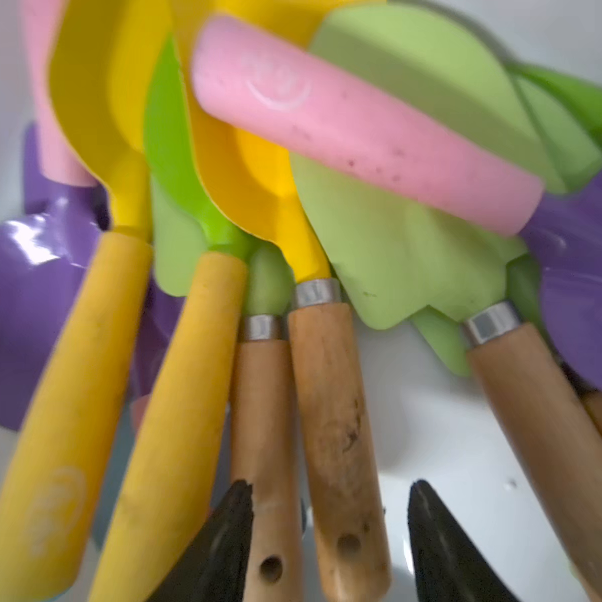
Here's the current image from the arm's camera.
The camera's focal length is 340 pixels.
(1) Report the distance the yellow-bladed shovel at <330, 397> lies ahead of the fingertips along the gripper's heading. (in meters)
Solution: The yellow-bladed shovel at <330, 397>: 0.011m.
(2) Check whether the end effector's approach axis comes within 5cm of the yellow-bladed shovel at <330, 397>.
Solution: Yes
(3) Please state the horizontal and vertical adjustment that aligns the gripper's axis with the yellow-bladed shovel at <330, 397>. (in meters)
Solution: Go 0.002m to the left and 0.023m up.
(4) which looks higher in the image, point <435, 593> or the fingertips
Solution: The fingertips are higher in the image.
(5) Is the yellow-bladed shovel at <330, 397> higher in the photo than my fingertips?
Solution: Yes.
